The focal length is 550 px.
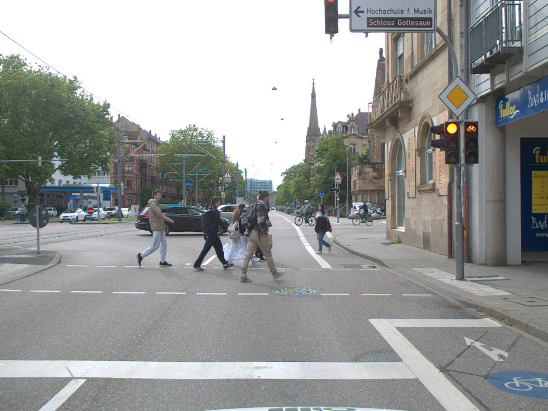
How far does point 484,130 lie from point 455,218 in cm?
242

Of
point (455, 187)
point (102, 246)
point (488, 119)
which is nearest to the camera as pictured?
point (488, 119)

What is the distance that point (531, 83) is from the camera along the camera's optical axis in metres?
12.7

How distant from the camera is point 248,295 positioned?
9.19 m

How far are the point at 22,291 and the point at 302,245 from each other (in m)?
14.3

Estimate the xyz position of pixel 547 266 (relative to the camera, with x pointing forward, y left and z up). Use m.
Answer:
(12.73, -6.35, -1.34)

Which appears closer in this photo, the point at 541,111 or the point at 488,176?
the point at 541,111

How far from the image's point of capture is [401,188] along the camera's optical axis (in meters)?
22.2

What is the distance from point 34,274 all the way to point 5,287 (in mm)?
1814

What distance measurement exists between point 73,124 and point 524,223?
67112 millimetres

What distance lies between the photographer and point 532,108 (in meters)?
11.4

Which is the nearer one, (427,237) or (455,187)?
(455,187)

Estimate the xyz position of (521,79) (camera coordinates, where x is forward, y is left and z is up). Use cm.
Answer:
(1209, -545, 265)

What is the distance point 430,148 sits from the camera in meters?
17.9

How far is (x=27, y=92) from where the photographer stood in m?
65.8

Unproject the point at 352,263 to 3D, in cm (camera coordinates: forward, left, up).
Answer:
(1469, -209, -147)

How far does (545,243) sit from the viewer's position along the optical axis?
529 inches

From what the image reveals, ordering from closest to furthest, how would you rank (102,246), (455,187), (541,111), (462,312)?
(462,312) < (541,111) < (455,187) < (102,246)

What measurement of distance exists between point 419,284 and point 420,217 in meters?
7.75

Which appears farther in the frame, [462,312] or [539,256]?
[539,256]

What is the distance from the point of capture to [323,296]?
357 inches

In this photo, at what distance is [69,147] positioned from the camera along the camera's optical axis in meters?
71.9

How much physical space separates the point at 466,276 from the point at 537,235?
318 cm
